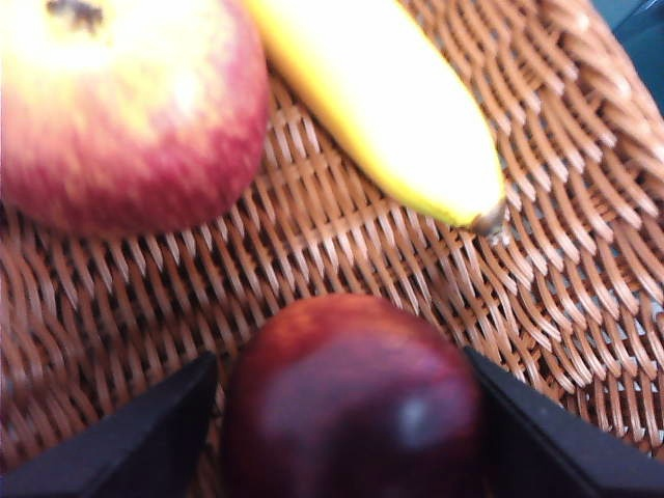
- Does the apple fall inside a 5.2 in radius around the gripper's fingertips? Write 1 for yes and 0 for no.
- 1
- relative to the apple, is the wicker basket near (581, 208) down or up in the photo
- down
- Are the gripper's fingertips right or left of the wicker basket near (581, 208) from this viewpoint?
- left
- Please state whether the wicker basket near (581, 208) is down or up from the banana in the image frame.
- down
